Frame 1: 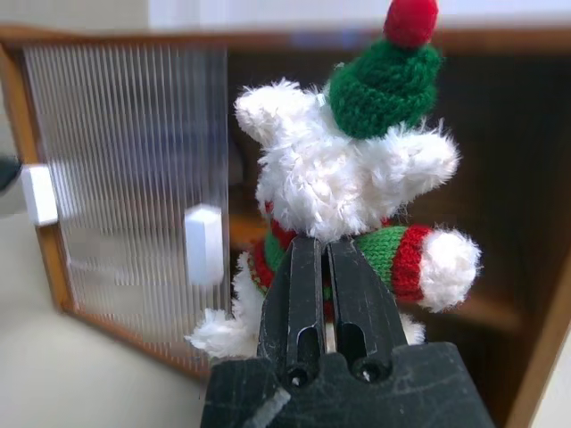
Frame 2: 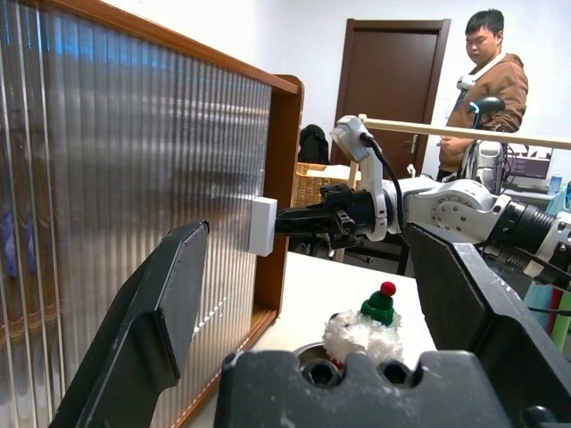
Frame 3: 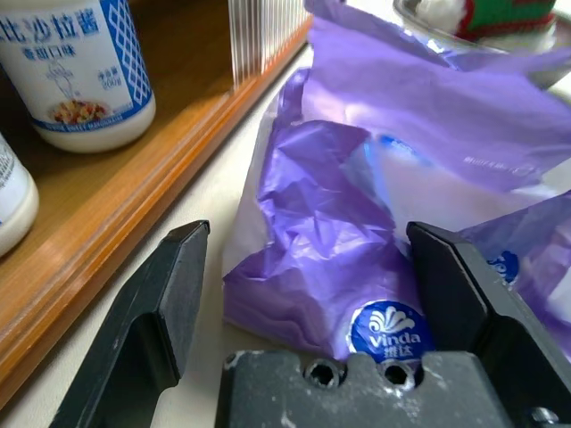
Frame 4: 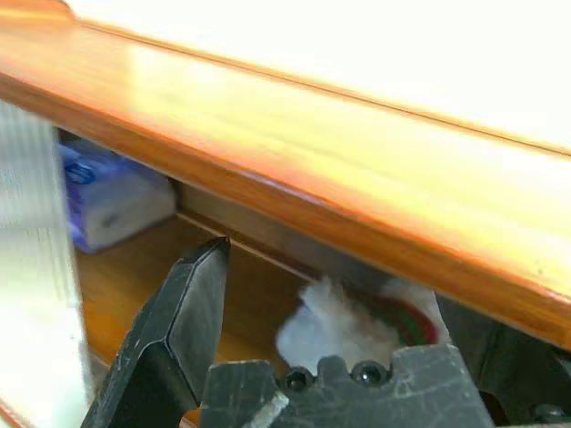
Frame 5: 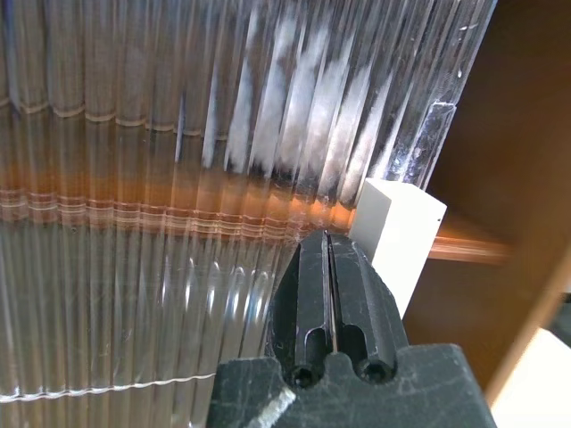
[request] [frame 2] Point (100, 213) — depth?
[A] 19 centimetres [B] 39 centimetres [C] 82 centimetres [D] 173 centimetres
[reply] [A] 19 centimetres
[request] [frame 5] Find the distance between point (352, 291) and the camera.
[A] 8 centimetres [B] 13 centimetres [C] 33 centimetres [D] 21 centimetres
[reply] [A] 8 centimetres
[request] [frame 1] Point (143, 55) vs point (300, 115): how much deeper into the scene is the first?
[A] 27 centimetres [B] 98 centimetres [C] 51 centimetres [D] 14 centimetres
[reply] [D] 14 centimetres
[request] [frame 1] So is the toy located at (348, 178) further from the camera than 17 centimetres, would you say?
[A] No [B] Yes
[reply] [A] No
